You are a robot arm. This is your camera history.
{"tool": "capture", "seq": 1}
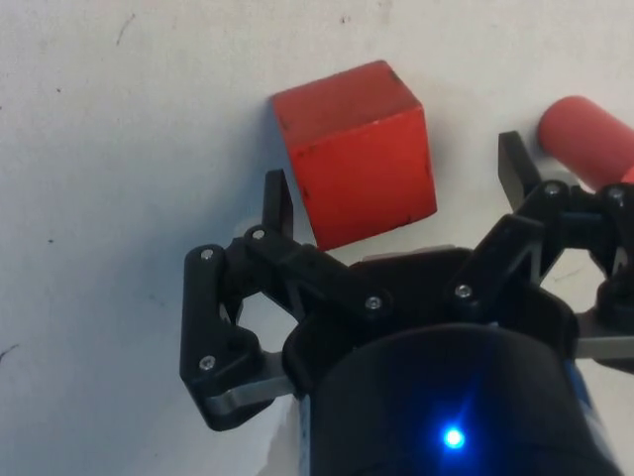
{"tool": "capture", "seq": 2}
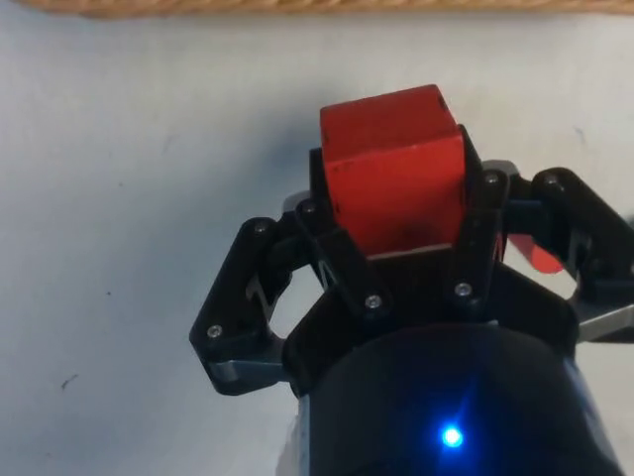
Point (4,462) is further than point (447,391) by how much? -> 29.7 centimeters
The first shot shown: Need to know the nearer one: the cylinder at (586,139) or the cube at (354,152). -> the cube
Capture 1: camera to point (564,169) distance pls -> 29.2 centimeters
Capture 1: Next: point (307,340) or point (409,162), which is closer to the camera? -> point (307,340)
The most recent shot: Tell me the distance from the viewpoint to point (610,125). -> 34.3 centimeters
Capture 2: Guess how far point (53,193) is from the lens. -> 31.1 centimeters
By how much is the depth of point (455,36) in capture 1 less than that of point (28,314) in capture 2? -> 10.2 centimeters
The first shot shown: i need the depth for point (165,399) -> 33.7 centimeters
